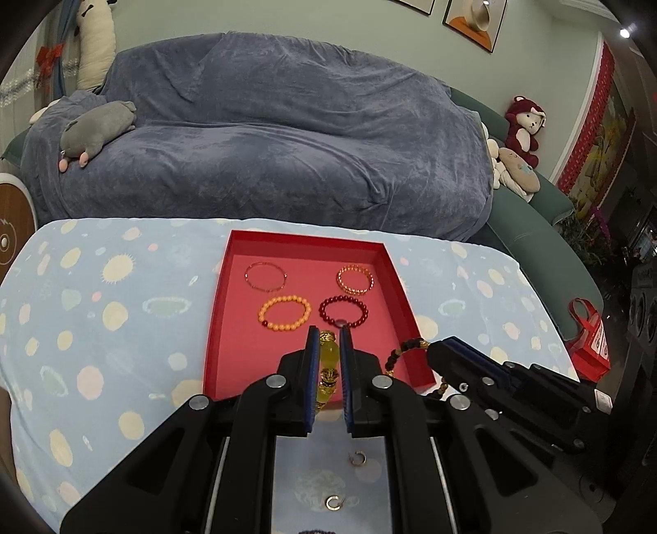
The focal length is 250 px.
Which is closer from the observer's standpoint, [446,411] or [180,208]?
[446,411]

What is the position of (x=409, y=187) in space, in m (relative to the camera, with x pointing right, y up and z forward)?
(0.313, 0.312, 0.919)

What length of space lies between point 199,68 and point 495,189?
5.675 feet

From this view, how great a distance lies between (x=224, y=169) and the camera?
2.400 feet

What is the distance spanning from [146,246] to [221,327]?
0.213 meters

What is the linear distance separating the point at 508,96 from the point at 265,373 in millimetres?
2487

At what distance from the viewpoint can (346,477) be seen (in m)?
0.193

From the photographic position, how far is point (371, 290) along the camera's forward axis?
0.387 metres

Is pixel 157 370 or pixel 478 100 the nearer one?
pixel 157 370

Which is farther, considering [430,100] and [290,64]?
[430,100]

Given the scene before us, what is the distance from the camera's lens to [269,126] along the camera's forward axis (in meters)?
0.965

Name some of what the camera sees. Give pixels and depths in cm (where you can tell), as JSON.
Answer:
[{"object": "red tray", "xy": [214, 321], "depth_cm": 25.0}, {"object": "yellow bead bracelet", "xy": [329, 360]}, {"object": "dark bead bracelet", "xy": [404, 349]}, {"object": "blue-covered sofa", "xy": [267, 144], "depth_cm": 82.6}, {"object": "grey plush", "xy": [97, 132]}, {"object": "dark purple bracelet", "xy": [316, 531]}]

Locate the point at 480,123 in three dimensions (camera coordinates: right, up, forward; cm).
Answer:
(90.3, 85.5, 112.7)

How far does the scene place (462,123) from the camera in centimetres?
109.5

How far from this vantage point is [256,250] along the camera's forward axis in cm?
37.6

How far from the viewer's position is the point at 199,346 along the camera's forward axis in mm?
262

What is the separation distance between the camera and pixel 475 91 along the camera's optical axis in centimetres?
133.9

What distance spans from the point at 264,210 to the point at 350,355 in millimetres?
811
